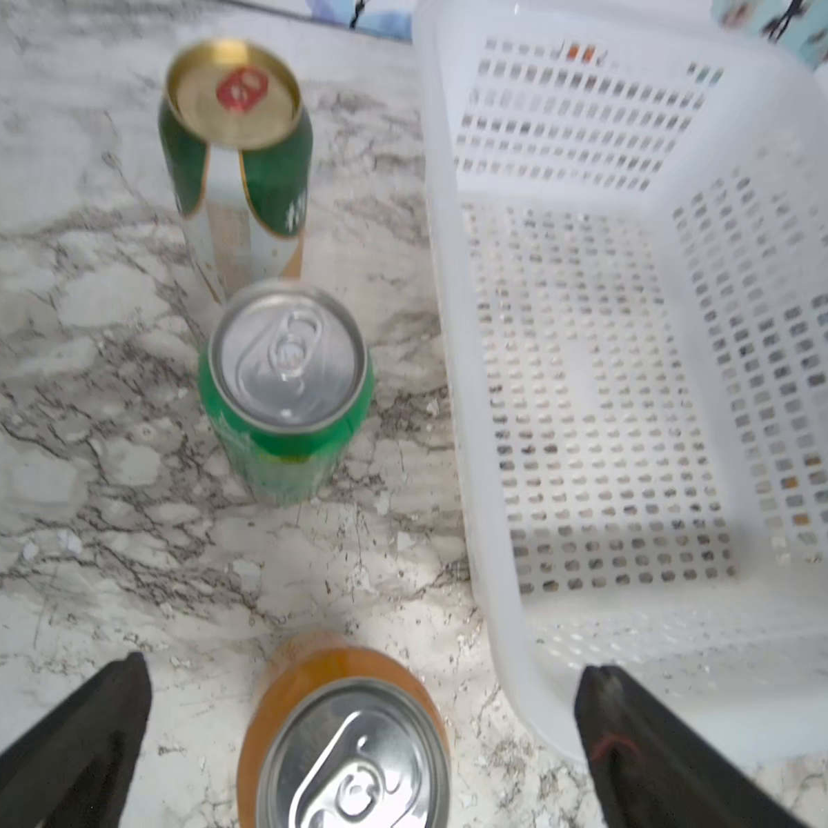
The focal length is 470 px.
**Question:** To center the gripper on the gold-topped green-and-white can at pixel (232,119), go left or right?
**Answer:** left

**Question:** Right or left: which way to slide the gripper toward the bright green can at pixel (283,366)?
**Answer:** left

**Question:** Give me the range from the camera to the orange can at pixel (343,754). [cm]
**Answer:** 13.5

**Question:** Determine the axial distance between the fingertips and the gold-topped green-and-white can at pixel (232,119). [cm]
**Answer:** 15.7

**Question:** what's the side-to-side gap from the fingers to the orange can at pixel (343,754)
[cm] Use signs: + is right.
**Answer:** -0.5

**Question:** In the tool frame, where vertically is the orange can at pixel (343,754) compared with the gripper's line of pointing (cm)? Count down as positive.
**Answer:** 5.3

